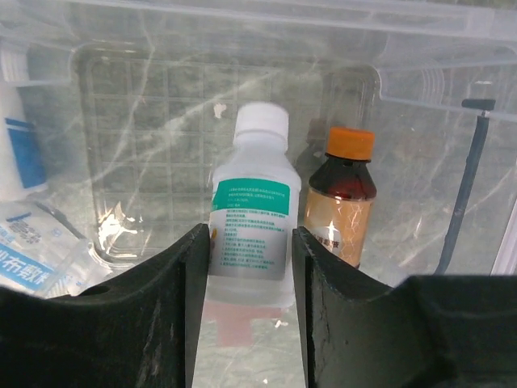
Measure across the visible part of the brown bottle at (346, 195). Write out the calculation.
Physical size ≈ 4.1 cm
Edges: (310, 187), (372, 202)
Size in the image = √((372 - 310)² + (202 - 187)²) = 64 px
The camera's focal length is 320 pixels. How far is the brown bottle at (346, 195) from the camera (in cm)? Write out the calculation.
Depth = focal length · physical size / size in the image = 320 · 4.1 / 64 = 20.5 cm
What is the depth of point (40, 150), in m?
0.20
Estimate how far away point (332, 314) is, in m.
0.07
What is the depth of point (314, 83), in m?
0.21
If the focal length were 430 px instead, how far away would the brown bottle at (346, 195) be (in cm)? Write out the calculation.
Depth = focal length · physical size / size in the image = 430 · 4.1 / 64 = 27.5 cm
